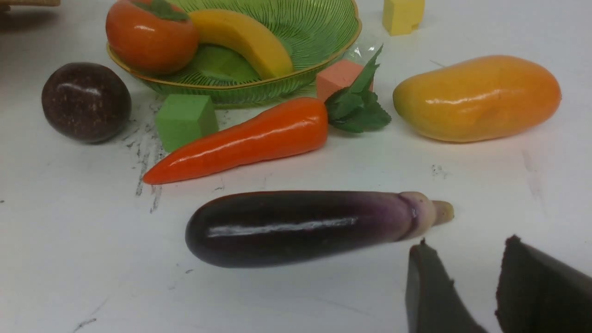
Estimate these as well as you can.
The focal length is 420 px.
Prompt: If the image were rotated 180 degrees, which side of the persimmon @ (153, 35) would the eggplant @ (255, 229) be on, right or left? Format: JSON
Response: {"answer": "left"}

Prompt: If this photo were cut into a left photo and a right photo, which one, left or right, would the persimmon mostly be missing from? Format: JSON
Response: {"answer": "right"}

Prompt: A robot must accept the correct claim about distance to the camera. Which does it accept: the eggplant is nearer or the persimmon is nearer? Format: JSON
Response: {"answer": "the eggplant is nearer"}

